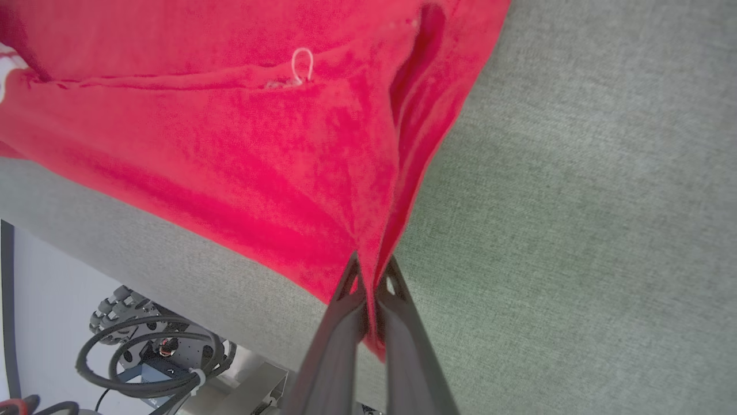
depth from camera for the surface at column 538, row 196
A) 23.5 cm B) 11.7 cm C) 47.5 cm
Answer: B) 11.7 cm
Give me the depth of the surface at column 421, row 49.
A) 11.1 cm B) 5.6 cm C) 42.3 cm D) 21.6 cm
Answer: A) 11.1 cm
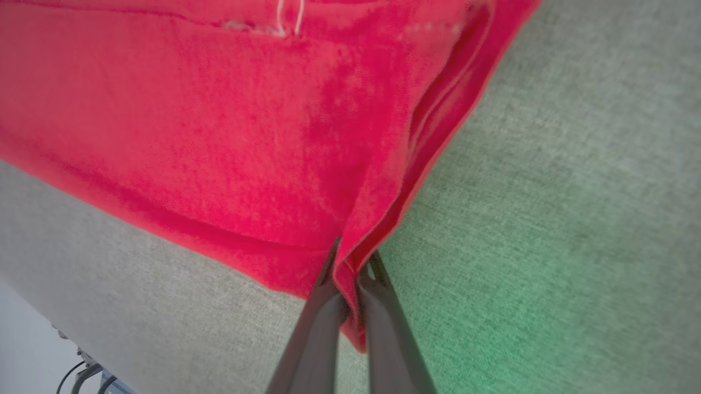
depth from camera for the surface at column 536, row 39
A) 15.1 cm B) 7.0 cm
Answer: B) 7.0 cm
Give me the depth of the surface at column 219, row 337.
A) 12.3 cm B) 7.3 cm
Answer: A) 12.3 cm
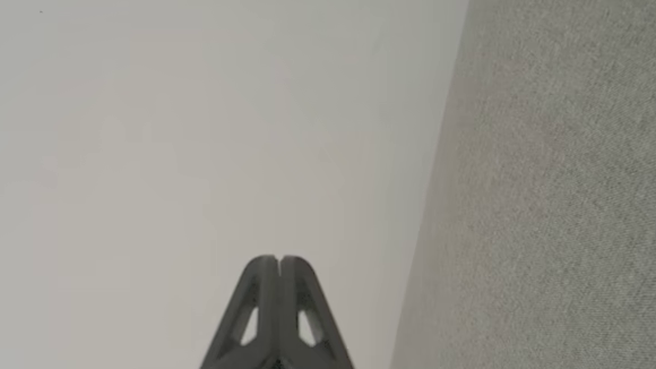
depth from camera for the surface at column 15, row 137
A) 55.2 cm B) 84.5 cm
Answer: A) 55.2 cm
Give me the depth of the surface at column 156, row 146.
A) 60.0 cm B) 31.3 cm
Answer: A) 60.0 cm
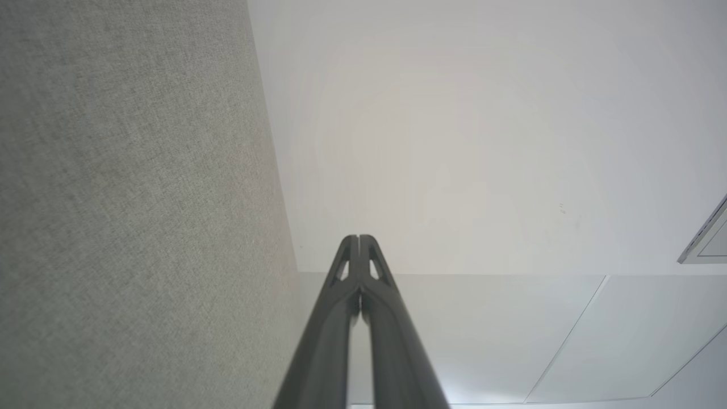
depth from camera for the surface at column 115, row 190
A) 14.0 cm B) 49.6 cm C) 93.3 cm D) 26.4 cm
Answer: A) 14.0 cm
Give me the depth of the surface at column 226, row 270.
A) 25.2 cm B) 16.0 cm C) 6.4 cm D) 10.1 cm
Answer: A) 25.2 cm
